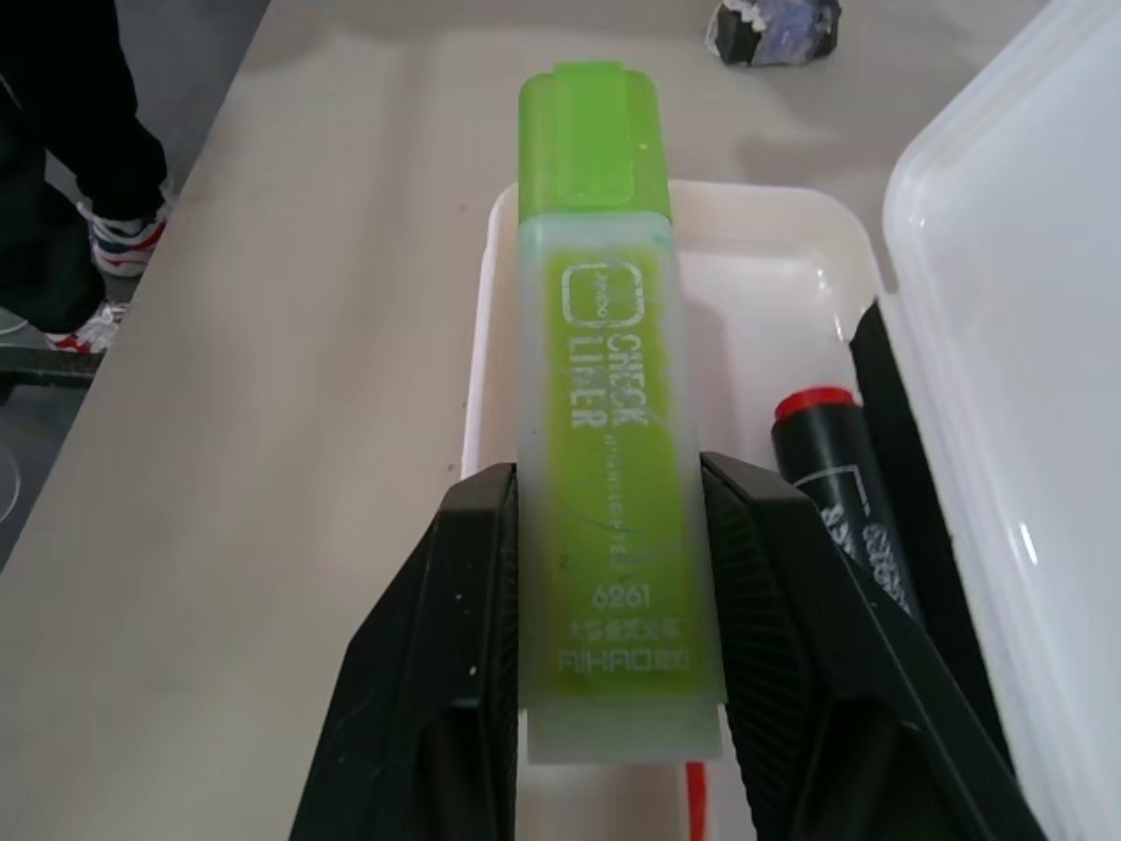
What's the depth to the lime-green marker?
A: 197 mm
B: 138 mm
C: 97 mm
C
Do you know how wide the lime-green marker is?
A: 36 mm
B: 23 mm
B
